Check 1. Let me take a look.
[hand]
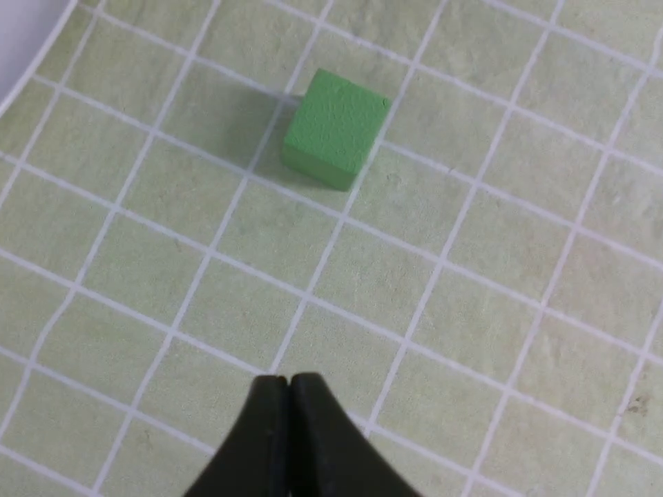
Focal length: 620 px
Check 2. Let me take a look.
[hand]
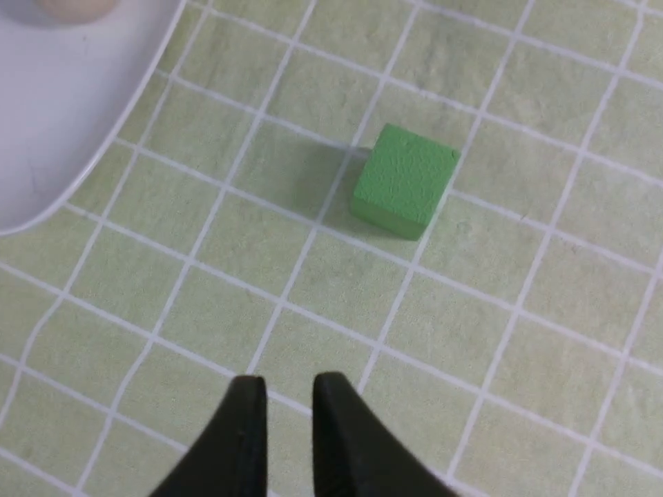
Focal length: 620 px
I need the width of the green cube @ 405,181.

1.4 inches

